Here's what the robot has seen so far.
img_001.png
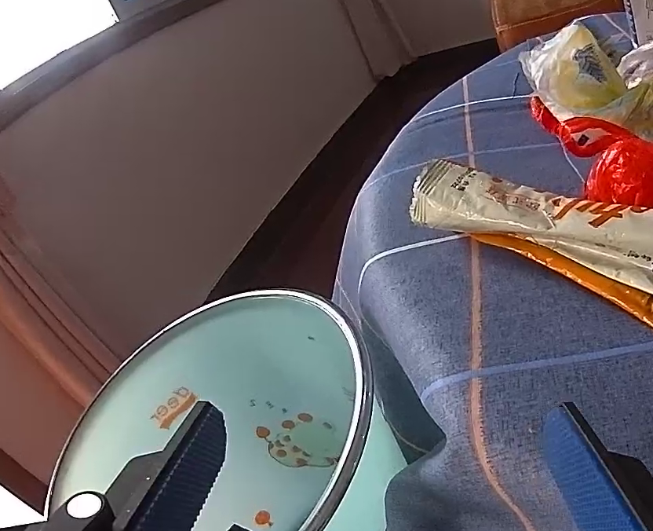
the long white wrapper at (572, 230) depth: 17 cm
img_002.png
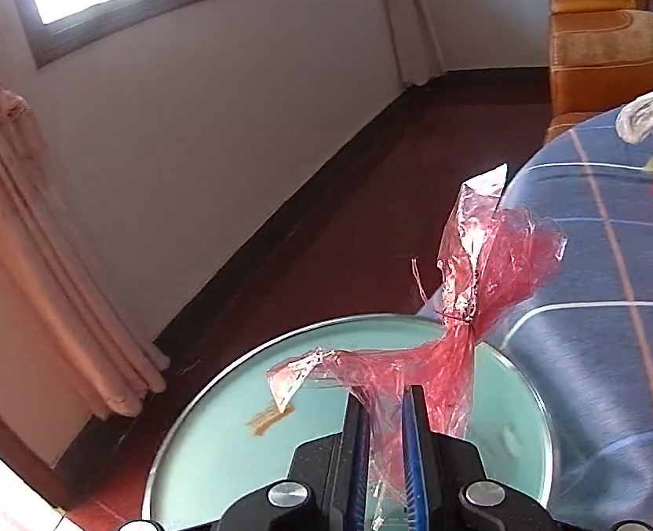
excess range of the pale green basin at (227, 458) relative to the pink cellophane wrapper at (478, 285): 16 cm
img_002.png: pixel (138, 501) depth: 94 cm
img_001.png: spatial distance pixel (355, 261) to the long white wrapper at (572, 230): 15 cm
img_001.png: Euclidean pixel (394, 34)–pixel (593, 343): 263 cm
